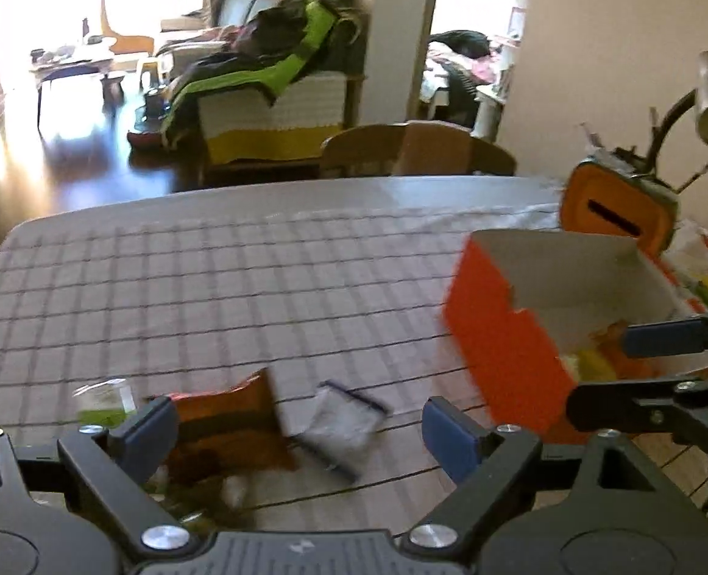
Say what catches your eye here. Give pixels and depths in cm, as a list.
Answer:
- orange box (507, 339): 38.7 cm
- orange packet (233, 424): 31.2 cm
- silver packet (342, 427): 35.2 cm
- green packet (105, 403): 32.3 cm
- checked counter (245, 278): 50.5 cm

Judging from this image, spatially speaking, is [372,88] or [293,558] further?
[372,88]

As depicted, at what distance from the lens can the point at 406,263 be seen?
575 mm

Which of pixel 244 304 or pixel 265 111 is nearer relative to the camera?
pixel 244 304

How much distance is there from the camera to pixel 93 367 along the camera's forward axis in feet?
1.21

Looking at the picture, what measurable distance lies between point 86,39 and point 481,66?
11.143ft

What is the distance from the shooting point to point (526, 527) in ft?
0.20

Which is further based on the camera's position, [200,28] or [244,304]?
[200,28]

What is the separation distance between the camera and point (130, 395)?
338 mm

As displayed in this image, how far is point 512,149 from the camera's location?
4.470ft

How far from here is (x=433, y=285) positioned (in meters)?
0.55

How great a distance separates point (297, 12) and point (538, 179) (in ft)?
5.40

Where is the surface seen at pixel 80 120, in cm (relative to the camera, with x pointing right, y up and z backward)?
(-206.8, 130.8, -287.9)

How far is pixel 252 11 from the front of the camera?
2.92 metres

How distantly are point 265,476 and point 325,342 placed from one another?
0.516ft

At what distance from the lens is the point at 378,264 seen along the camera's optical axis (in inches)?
22.29

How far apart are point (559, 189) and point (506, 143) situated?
1.901 ft

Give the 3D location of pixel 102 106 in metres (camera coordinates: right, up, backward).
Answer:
(-2.028, 1.516, -3.120)
